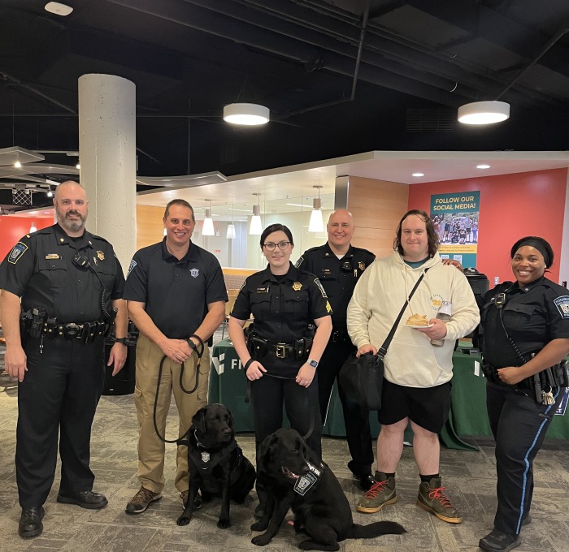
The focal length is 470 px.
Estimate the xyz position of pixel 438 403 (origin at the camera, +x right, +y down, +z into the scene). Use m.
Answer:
(0.82, 0.68, 2.50)

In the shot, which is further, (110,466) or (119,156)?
(119,156)

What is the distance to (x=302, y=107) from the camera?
6.45m

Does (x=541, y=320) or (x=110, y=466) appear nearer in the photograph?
(x=541, y=320)

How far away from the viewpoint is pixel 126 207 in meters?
4.71

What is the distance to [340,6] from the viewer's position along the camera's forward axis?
3.48 meters

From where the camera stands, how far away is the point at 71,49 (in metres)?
4.38

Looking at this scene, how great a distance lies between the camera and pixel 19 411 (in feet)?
7.89

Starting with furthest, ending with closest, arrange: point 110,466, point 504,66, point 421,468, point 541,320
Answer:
point 504,66
point 110,466
point 421,468
point 541,320

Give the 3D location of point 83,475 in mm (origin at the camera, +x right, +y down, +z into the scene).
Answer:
(-1130, 1121, 2645)

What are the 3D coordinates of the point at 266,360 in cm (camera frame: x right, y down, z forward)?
(-10, 46, 252)

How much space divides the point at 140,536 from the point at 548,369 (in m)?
2.15

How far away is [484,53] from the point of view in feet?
14.2

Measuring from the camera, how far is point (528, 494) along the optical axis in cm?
234

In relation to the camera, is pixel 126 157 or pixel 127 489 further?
pixel 126 157

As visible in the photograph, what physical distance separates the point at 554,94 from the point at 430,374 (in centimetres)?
442

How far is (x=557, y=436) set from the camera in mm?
3520

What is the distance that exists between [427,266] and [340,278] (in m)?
0.58

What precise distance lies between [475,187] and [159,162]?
636 cm

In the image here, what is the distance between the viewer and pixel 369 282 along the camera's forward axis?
2668mm

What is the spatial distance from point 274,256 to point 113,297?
942mm

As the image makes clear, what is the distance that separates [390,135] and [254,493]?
5058 mm

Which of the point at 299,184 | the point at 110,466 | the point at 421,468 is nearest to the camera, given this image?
the point at 421,468
